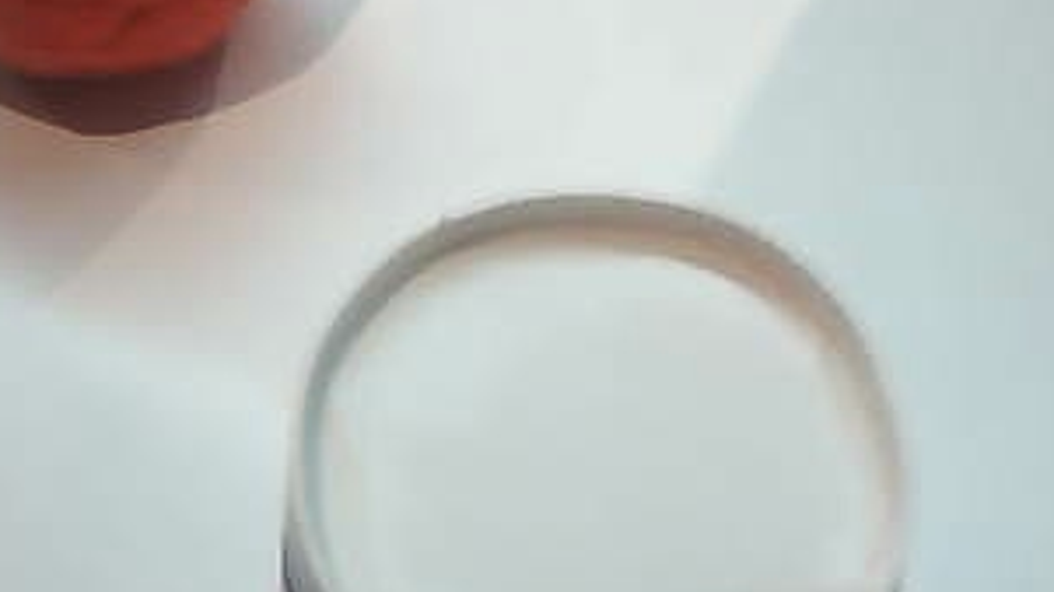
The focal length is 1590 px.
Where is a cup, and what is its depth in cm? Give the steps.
Position in the image: (593, 502)
Opposite edges: (284, 544), (893, 582)
Span in pixels = √((893 − 284)² + (582 − 544)²) = 610 px
Actual span ≈ 4.9 cm
Depth = focal length × actual span ÷ span in pixels = 1590 × 4.9 ÷ 610 = 12.8 cm
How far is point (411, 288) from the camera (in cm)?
14.6
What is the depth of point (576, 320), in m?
0.144
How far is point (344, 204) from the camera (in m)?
0.257
